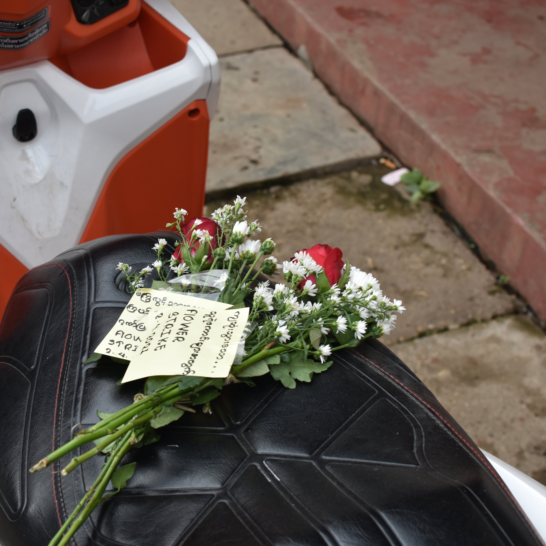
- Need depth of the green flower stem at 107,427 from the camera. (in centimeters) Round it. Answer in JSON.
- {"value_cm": 71}
